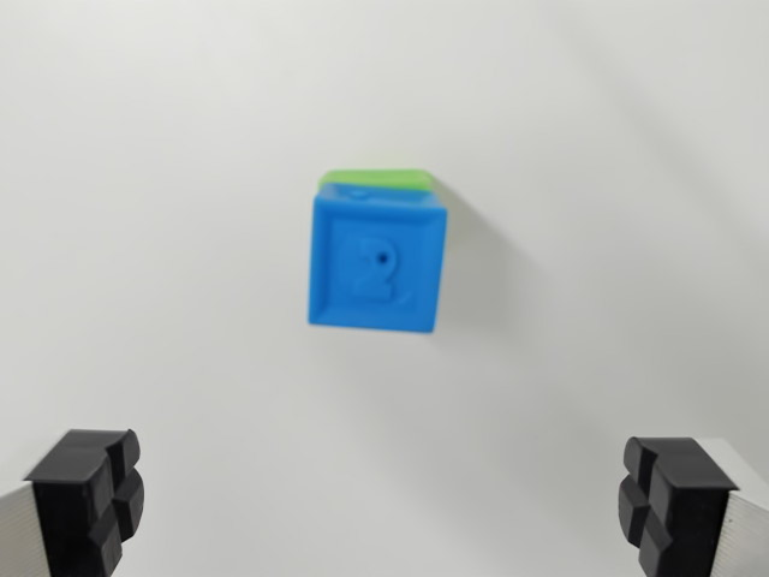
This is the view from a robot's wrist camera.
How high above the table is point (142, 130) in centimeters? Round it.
Approximately 0 cm.
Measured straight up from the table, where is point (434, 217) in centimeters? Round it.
Approximately 10 cm.
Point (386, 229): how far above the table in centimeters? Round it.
Approximately 10 cm.
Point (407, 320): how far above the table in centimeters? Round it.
Approximately 10 cm.
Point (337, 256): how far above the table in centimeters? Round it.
Approximately 10 cm.
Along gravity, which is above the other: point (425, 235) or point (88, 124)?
Point (425, 235).
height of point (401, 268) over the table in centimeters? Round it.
Approximately 10 cm.
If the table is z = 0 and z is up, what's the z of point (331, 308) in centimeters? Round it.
Approximately 10 cm.
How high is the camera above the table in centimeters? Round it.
Approximately 34 cm.
